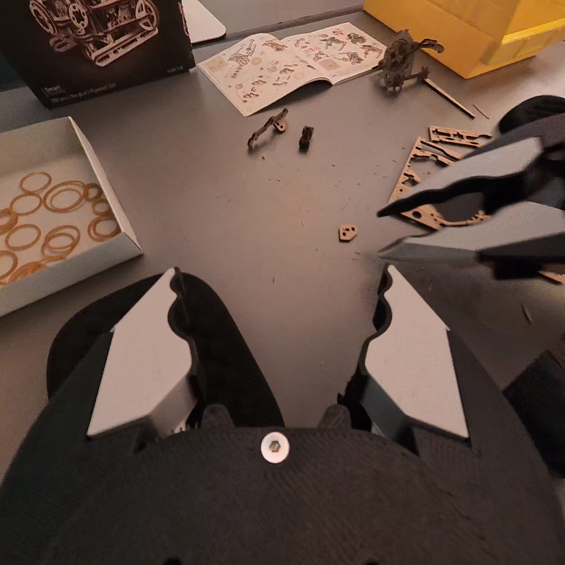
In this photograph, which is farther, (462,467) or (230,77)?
(230,77)

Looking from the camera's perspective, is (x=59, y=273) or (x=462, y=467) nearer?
(x=462, y=467)

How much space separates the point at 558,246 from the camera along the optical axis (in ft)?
0.417

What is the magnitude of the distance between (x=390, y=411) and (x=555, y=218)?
0.159m

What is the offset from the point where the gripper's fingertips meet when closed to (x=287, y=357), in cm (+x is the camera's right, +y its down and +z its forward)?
(0.5, 7.4, 3.6)

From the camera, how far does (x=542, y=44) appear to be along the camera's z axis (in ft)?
1.197

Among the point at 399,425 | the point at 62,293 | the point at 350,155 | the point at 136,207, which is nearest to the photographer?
the point at 399,425

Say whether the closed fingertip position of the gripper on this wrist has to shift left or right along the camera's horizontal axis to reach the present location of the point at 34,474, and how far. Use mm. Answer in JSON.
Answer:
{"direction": "left", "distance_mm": 52}

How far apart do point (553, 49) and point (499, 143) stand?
21.10 inches

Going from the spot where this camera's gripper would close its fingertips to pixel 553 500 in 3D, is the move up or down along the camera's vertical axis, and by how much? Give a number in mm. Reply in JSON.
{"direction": "down", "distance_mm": 57}

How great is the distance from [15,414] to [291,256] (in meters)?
0.233

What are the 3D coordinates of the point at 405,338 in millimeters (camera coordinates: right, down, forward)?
(42, 19, 81)

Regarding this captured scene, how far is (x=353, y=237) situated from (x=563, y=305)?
200 mm

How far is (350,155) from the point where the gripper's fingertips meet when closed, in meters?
0.213

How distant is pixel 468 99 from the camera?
350 millimetres

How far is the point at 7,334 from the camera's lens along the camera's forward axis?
0.603 ft

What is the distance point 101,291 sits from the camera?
0.202 meters

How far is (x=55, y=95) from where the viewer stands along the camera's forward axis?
28.4cm

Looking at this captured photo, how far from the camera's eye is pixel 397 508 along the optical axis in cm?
4.2

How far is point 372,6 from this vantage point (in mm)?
438

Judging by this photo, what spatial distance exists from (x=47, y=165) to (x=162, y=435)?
0.336 m

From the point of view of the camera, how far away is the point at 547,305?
21.8 centimetres

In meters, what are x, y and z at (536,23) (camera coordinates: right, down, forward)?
(0.430, -0.440, 0.402)

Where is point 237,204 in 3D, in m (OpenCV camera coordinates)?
(-0.048, -0.082, 0.249)

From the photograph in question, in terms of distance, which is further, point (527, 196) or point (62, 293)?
point (62, 293)

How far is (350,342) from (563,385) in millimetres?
298

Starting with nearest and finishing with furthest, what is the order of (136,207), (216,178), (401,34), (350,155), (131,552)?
(131,552)
(136,207)
(216,178)
(350,155)
(401,34)
